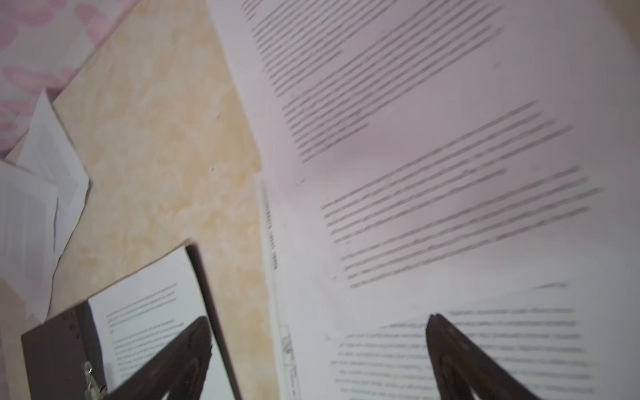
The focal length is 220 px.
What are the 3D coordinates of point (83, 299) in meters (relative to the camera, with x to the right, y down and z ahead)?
(-0.333, 0.132, 0.317)

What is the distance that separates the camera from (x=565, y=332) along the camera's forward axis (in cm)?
12.1

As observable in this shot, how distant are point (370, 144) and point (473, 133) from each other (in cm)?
6.2

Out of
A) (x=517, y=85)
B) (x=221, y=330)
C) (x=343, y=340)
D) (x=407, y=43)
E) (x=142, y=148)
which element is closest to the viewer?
(x=517, y=85)

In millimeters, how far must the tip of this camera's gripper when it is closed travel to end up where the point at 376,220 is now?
86

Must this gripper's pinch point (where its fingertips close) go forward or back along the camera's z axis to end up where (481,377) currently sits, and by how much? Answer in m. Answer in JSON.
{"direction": "back", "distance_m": 0.031}

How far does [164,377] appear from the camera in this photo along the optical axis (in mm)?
66

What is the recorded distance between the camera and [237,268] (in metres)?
0.208

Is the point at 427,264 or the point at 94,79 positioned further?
the point at 94,79

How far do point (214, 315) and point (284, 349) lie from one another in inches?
3.15

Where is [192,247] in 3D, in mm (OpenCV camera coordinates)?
(-129, 45, 230)

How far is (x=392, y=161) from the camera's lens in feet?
0.506

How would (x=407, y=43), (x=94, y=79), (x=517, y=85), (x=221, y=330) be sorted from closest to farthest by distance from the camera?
1. (x=517, y=85)
2. (x=407, y=43)
3. (x=221, y=330)
4. (x=94, y=79)

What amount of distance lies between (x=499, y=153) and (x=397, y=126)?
0.199ft

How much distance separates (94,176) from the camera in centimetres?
30.1

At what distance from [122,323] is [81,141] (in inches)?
9.43

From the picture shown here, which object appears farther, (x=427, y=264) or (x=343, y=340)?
(x=343, y=340)

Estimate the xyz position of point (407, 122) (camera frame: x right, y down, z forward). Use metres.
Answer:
(0.060, -0.049, 0.150)

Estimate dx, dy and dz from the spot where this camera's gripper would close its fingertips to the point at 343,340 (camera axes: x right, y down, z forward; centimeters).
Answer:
(2.0, 4.9, 7.6)

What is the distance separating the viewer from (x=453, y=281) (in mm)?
141

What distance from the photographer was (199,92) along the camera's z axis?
0.731 ft

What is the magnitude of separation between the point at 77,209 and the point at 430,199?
0.450 m

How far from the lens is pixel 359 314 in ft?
0.541

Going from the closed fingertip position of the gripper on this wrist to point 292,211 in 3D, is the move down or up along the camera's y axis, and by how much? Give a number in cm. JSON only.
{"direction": "up", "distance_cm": 4.2}

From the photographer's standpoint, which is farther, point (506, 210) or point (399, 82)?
point (399, 82)

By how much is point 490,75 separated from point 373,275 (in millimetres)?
138

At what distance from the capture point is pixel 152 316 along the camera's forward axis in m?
0.254
